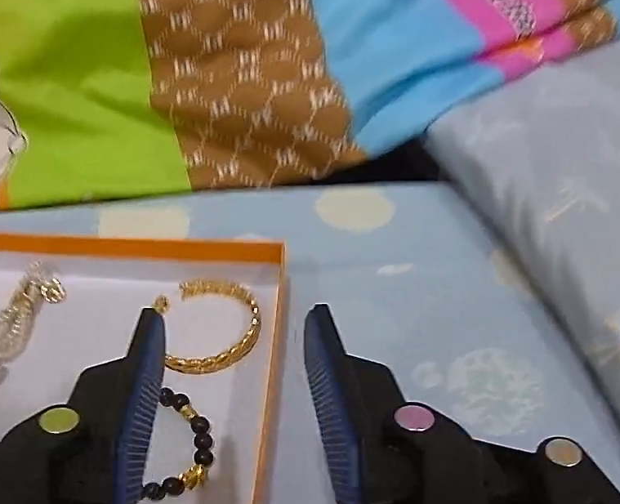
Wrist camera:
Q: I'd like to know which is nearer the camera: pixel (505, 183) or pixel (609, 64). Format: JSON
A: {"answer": "pixel (505, 183)"}
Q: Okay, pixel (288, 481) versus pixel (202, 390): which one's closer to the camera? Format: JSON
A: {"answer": "pixel (288, 481)"}
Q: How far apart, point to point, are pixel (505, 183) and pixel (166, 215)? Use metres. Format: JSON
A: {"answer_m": 0.216}
